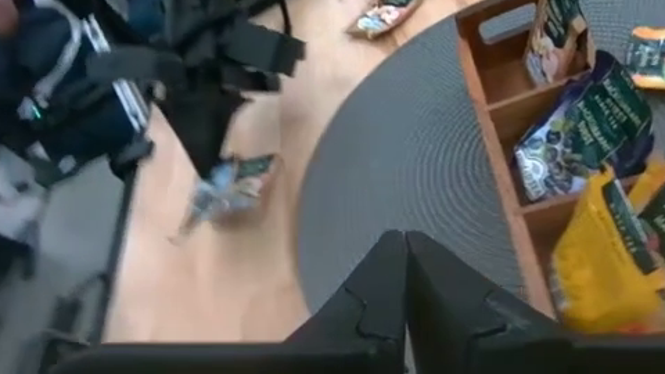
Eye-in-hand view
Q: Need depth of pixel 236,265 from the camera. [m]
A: 0.379 metres
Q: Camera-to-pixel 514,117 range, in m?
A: 0.271 metres
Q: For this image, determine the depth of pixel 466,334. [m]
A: 0.062 metres
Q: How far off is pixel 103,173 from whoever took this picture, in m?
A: 2.361 metres
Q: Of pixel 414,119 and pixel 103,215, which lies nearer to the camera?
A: pixel 414,119
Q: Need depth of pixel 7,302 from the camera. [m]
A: 2.137 metres
